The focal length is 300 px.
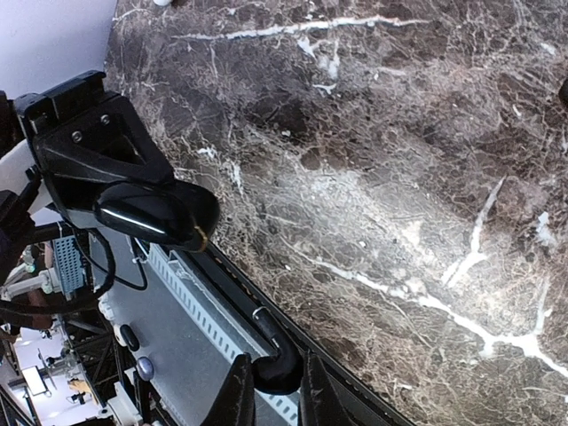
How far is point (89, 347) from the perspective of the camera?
2.566 metres

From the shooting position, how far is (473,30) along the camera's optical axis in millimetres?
119

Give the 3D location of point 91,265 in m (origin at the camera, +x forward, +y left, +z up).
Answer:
(0.727, 0.506, -0.142)

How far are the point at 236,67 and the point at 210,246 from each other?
6.92 inches

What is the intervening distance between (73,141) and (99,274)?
0.662 metres

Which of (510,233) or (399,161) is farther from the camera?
(399,161)

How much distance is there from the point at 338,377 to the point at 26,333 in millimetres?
3492

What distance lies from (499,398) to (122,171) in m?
0.266

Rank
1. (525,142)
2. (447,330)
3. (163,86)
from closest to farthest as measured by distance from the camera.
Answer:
1. (525,142)
2. (447,330)
3. (163,86)

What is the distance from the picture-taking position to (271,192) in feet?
0.786

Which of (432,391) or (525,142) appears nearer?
(525,142)

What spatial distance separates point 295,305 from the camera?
0.802 ft

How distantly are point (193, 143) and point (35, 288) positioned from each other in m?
1.183

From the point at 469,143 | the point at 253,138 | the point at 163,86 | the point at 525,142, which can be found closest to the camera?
the point at 525,142

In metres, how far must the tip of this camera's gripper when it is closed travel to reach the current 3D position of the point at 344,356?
0.149

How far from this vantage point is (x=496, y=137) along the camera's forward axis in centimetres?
12.6

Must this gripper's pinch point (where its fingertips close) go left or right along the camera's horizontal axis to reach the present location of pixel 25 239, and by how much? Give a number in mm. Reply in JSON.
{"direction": "left", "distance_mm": 149}

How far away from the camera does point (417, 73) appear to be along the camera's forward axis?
14.8 cm

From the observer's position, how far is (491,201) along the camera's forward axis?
0.442 ft

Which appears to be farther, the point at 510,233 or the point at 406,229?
the point at 406,229

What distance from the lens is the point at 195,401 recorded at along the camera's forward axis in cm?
43.2

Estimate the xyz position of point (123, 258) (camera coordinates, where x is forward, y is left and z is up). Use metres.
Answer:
(0.503, 0.275, -0.081)

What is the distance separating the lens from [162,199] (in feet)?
0.382

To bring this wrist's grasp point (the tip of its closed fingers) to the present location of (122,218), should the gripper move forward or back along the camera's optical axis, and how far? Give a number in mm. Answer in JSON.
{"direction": "forward", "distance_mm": 24}

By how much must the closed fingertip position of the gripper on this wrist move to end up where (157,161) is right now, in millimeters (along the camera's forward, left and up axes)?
(55, 62, 79)

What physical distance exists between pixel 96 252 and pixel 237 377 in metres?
0.716

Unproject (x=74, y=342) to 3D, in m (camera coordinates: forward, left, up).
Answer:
(2.583, 2.153, -1.374)
